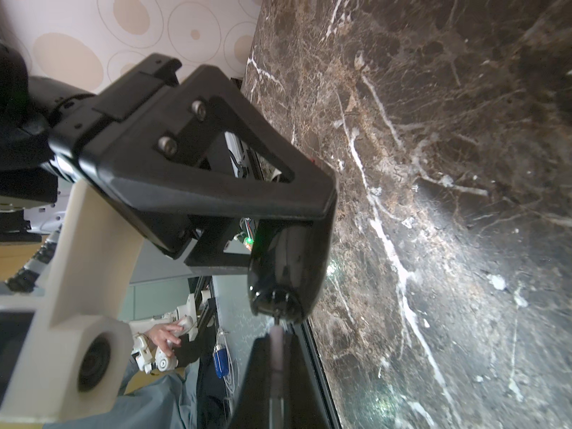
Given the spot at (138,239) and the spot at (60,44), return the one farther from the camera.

Between the spot at (138,239) and the spot at (60,44), the more distant from the lens is the spot at (60,44).

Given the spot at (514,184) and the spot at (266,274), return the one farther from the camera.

Between the spot at (514,184) and the spot at (266,274), the more distant from the lens is the spot at (514,184).

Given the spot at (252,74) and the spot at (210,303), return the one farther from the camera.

Between the spot at (252,74) and the spot at (210,303), the more distant from the lens is the spot at (210,303).

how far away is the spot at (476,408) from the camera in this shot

The estimated depth of the spot at (476,408) from the camera is 6.2 inches.

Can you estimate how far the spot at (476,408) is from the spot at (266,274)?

The direct distance between the spot at (266,274) and the spot at (476,408) works out to 6.8 inches.

